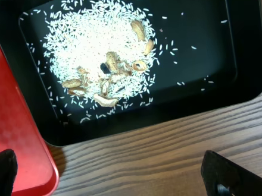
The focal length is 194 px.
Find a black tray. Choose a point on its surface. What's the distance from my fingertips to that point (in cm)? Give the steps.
Where the fingertips would meet: at (108, 159), depth ≈ 9.5 cm
Black tray: at (244, 71), depth ≈ 22.9 cm
Forward = object depth − fingertip depth = 22.9 − 9.5 = 13.4 cm
Right of the fingertips ≈ 16.3 cm
Down from the fingertips ≈ -5.5 cm
Total distance = √(forward² + right² + down²) = √(13.4² + 16.3² + (-5.5)²) = 21.8 cm
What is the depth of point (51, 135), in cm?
25.7
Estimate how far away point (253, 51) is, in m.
0.207
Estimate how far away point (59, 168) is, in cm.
30.7
